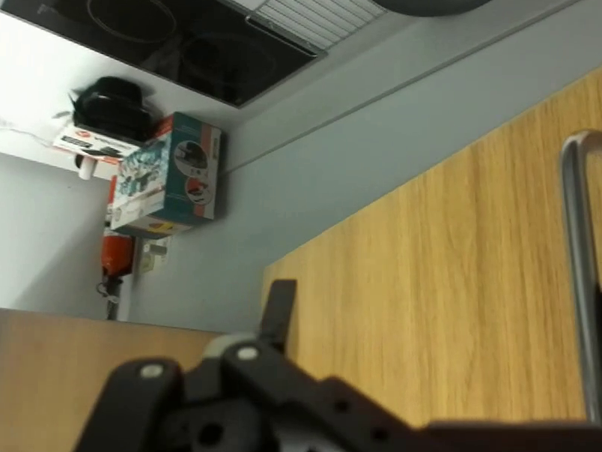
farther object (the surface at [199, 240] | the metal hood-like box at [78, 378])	the surface at [199, 240]
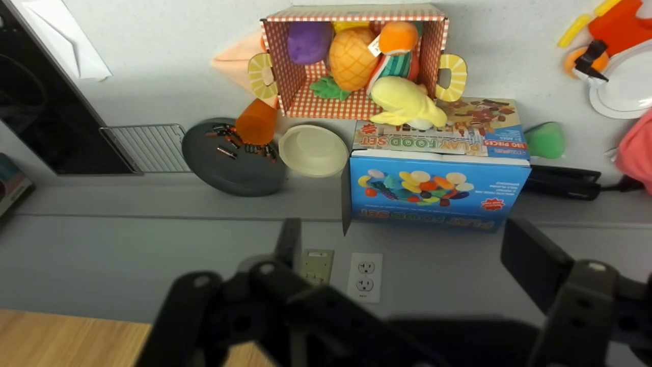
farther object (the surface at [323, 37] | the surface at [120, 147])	the surface at [120, 147]
